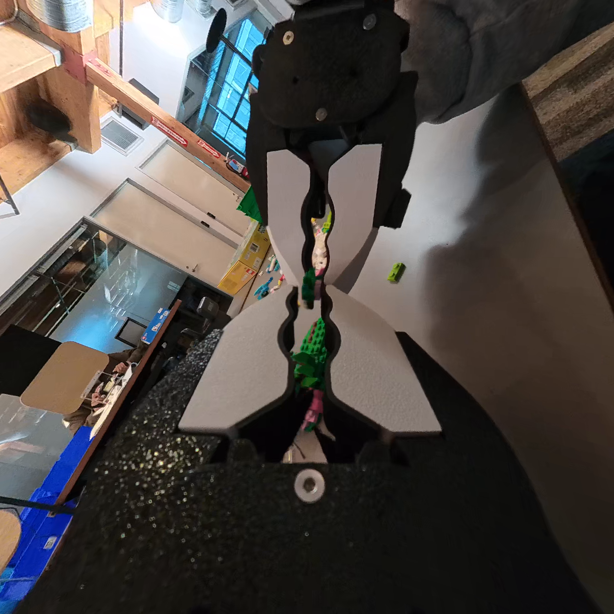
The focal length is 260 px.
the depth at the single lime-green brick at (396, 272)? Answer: about 207 millimetres
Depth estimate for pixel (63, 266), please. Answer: about 3314 millimetres
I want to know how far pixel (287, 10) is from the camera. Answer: about 4785 millimetres
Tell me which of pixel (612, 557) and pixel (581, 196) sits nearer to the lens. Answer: pixel (612, 557)
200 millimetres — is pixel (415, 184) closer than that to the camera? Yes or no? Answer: no
